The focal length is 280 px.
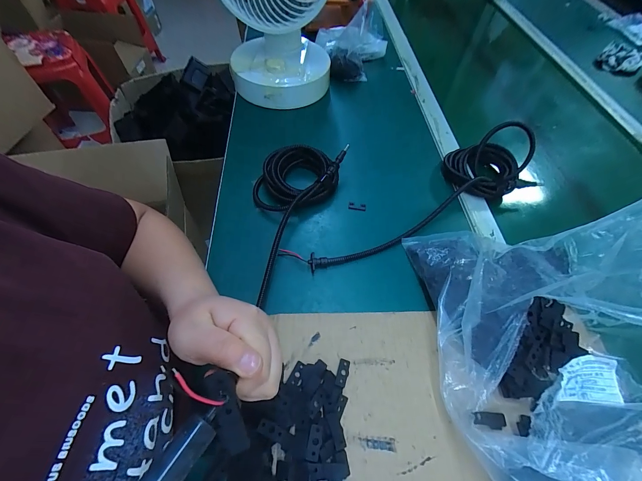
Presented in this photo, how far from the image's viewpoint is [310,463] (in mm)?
263

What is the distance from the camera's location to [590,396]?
0.816ft

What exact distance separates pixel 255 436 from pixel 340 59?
706 mm

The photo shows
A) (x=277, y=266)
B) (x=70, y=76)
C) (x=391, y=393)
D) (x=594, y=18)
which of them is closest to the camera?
(x=391, y=393)

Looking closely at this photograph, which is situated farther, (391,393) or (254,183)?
(254,183)

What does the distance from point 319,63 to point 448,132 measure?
0.335 m

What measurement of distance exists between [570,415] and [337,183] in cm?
39.2

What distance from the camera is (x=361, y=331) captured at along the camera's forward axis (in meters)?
0.352

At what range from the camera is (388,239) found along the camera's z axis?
0.424m

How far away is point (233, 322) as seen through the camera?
19.4 centimetres

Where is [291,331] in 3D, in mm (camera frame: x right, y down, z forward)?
(-36, 111, 347)

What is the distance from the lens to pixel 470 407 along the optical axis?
290mm

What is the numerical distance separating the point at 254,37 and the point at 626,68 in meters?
0.947

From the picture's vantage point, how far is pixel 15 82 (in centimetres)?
103.1

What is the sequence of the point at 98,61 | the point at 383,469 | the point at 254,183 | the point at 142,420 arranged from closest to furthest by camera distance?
the point at 142,420, the point at 383,469, the point at 254,183, the point at 98,61

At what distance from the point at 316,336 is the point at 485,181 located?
363mm

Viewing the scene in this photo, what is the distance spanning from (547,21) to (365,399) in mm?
1304

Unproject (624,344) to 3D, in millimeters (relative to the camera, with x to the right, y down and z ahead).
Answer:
(335, 115, 313)

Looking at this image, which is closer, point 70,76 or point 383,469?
point 383,469

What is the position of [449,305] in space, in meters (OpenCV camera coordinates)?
(0.152, 0.077, 0.335)

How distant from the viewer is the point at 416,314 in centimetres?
36.7

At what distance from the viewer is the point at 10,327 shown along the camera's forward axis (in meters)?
0.162

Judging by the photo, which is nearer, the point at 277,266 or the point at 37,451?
the point at 37,451
